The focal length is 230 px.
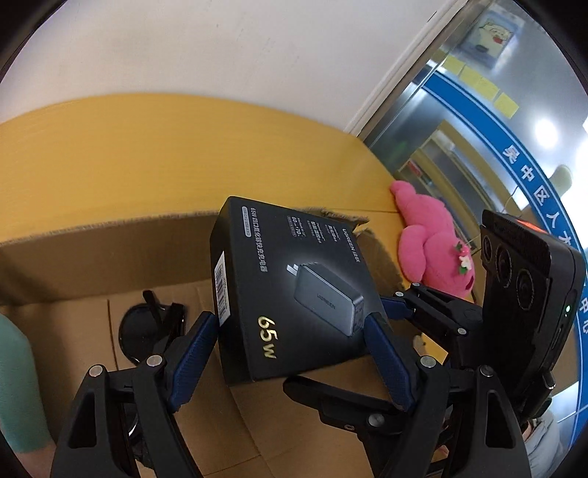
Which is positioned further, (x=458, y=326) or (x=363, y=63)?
(x=363, y=63)

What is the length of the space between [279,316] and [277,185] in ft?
0.873

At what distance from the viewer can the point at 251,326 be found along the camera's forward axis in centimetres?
9.0

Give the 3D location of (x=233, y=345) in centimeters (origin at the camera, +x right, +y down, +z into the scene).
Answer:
(-2.5, 4.1, 9.2)

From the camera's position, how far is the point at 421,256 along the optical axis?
0.370 meters

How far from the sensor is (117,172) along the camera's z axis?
0.666 feet

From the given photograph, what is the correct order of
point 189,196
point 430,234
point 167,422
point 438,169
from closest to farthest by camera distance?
point 167,422 → point 189,196 → point 430,234 → point 438,169

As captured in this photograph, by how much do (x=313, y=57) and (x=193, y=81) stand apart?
1.059 ft

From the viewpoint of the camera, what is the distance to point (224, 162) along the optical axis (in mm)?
304

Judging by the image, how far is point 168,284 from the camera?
166 millimetres

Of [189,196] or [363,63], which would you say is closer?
[189,196]

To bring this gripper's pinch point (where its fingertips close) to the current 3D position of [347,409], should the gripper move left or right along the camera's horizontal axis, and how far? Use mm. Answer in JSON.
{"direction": "right", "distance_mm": 26}

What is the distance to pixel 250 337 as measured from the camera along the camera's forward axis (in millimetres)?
87

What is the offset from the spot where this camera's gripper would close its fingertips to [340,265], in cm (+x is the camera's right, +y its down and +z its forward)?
(2.9, -2.7, 0.0)

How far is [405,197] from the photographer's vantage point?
50.2cm

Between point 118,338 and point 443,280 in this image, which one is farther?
point 443,280

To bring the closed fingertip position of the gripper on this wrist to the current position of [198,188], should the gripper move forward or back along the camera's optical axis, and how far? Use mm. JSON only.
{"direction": "forward", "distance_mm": 121}

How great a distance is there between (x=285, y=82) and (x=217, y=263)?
0.606 meters

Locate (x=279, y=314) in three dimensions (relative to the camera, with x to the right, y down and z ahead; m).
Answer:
(-0.005, 0.027, 0.098)

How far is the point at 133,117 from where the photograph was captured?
0.881ft

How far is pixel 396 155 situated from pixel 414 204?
1.351 ft

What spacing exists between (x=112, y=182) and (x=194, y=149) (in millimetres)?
136

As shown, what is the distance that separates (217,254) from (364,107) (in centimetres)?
82.8

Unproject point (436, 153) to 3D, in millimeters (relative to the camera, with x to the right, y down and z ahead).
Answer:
(512, -348, 620)

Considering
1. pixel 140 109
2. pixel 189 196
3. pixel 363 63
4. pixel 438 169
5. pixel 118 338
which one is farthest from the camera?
pixel 438 169

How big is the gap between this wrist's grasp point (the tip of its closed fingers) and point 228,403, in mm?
93

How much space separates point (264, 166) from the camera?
1.135 ft
